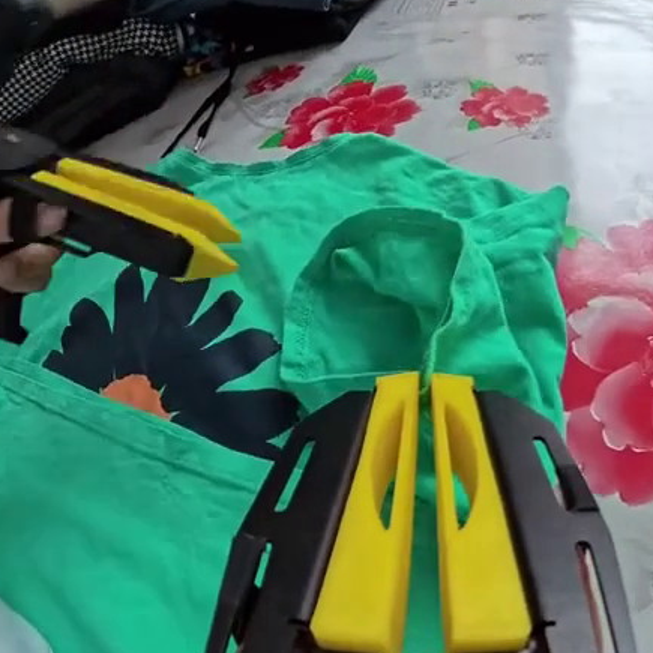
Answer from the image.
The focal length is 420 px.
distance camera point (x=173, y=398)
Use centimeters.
Around 36.5 cm.
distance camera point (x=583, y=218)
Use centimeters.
Around 31.6 cm.
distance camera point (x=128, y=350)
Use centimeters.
Around 41.7 cm.
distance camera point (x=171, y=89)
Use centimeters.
Around 79.7 cm.
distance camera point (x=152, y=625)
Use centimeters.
Around 26.5 cm.
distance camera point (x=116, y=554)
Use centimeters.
Around 30.7 cm.
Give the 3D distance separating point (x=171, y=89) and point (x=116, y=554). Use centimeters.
Around 84.8 cm.
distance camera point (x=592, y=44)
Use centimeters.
Around 45.7 cm.
